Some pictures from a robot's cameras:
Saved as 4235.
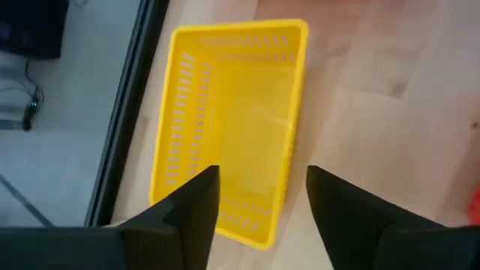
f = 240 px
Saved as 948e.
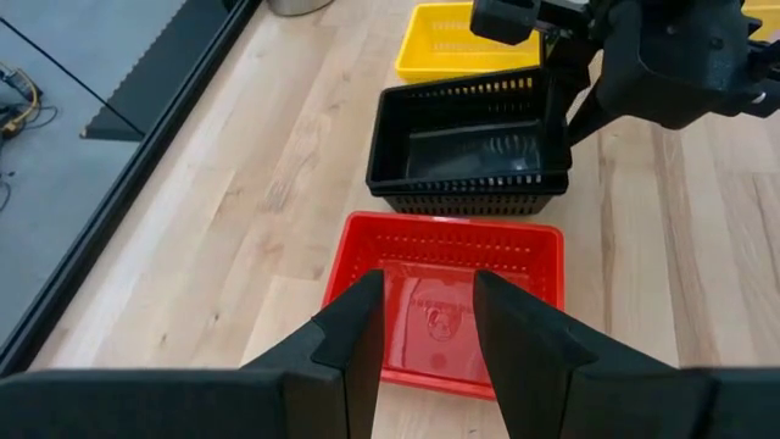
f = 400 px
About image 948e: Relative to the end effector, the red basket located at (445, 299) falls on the right.
